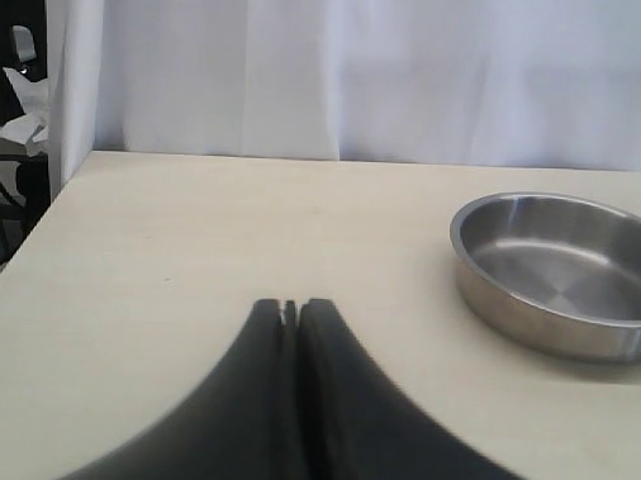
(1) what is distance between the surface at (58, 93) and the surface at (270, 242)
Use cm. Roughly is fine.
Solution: roughly 29cm
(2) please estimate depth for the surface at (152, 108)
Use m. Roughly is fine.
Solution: Roughly 0.68m.
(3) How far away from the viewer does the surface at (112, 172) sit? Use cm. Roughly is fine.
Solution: 65cm.
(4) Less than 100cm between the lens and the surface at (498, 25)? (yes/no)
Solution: Yes
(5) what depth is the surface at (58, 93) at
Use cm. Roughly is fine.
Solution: The surface at (58, 93) sits about 63cm away.
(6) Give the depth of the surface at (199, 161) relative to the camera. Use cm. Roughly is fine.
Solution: 69cm or so.
